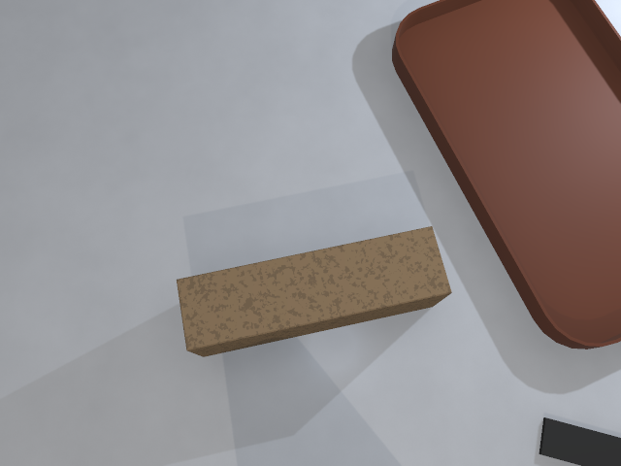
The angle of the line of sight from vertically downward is 17 degrees.
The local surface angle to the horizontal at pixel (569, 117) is 0 degrees.
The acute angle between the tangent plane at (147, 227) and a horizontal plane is 0 degrees.
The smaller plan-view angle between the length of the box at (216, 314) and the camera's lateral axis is 12 degrees.
